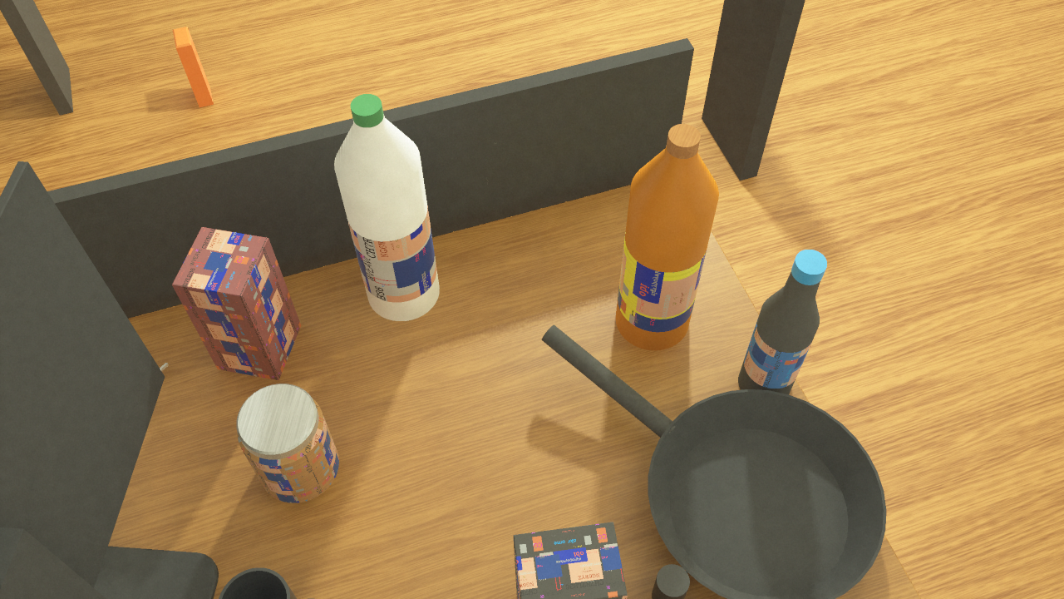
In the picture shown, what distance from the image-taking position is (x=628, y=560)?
3.241 ft

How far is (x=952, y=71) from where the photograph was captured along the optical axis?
2.66 metres

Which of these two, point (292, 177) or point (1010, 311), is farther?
point (1010, 311)

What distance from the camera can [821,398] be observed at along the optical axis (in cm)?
208.4

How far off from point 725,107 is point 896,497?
1.02m

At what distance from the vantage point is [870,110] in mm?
2576

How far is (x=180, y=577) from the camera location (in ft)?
3.18

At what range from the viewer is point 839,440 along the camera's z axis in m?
1.03

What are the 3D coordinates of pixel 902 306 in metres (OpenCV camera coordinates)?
(0.852, 0.016, 2.217)

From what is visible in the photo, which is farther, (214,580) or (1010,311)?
(1010,311)

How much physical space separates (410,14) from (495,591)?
7.148 ft

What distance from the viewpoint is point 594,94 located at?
1.16 m

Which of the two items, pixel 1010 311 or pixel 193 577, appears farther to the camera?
pixel 1010 311

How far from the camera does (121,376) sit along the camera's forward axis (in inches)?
36.04

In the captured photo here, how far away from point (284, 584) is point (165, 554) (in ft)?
0.57

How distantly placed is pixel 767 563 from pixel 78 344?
688 mm

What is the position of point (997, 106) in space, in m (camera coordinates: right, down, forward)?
(1.248, -0.518, 2.582)
